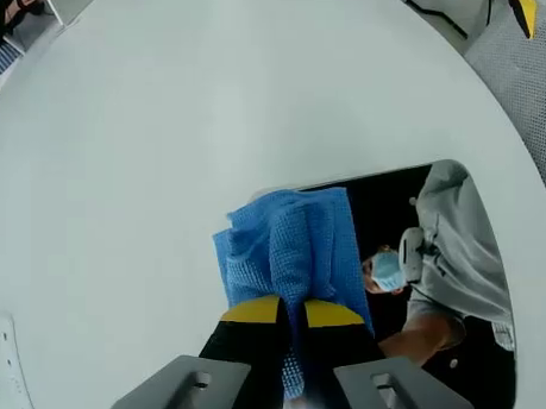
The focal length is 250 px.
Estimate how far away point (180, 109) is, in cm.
20.0
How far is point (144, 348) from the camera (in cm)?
12.6
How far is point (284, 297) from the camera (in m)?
0.108
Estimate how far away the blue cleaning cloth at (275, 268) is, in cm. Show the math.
Real size ≈ 7.1 cm
Endpoints: (222, 278), (358, 254)
Size in pixels = √((358 − 222)² + (278 − 254)²) = 138 px
Depth = focal length × real size / size in pixels = 250 × 7.1 / 138 = 12.9 cm
